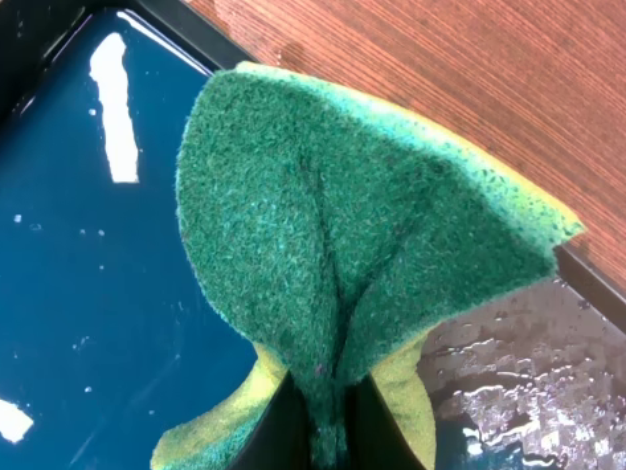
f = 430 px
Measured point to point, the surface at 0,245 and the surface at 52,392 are 8 cm apart.
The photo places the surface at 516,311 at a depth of 25 cm.
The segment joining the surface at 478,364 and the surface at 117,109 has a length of 24 cm.
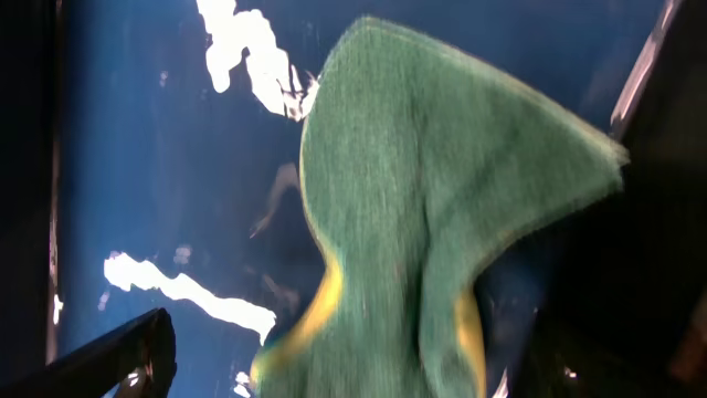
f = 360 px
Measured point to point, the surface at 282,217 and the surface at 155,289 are 6 cm apart.
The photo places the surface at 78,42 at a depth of 11 cm.
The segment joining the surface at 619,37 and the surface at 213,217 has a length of 13 cm.
